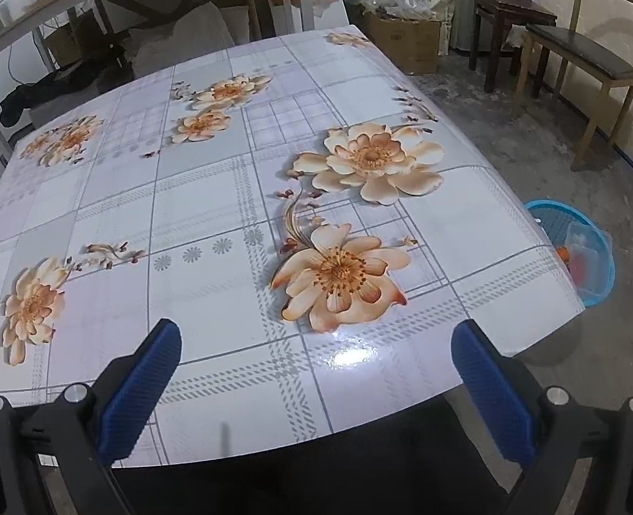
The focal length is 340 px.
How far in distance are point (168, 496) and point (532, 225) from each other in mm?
330

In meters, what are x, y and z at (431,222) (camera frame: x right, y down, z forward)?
(0.084, -0.025, 0.235)

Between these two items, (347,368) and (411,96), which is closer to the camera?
(347,368)

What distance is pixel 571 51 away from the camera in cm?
67.5

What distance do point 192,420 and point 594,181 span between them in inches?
52.11

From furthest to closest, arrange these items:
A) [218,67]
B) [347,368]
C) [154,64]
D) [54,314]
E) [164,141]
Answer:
[154,64]
[218,67]
[164,141]
[54,314]
[347,368]

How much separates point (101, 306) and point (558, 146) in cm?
140.8

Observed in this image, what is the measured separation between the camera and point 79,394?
0.063 meters

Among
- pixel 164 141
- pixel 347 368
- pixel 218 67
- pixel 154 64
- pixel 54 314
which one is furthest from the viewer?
pixel 154 64

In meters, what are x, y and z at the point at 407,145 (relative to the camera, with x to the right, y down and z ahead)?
(0.084, -0.101, 0.287)

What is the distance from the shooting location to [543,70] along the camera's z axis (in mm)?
1061

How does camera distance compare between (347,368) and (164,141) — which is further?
(164,141)

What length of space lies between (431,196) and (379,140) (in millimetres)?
84

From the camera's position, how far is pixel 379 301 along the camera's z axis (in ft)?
0.667

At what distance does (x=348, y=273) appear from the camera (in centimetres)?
21.8

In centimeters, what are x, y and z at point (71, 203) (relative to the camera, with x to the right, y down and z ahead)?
(-27.1, -5.4, 29.7)

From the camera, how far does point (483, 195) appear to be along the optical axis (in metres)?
0.244

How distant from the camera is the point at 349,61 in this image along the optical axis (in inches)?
16.24

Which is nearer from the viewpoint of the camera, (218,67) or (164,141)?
(164,141)

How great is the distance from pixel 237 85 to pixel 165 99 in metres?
0.113

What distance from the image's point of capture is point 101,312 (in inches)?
8.45

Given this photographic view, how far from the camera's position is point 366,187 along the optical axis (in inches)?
10.31

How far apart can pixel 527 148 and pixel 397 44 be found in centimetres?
70.4
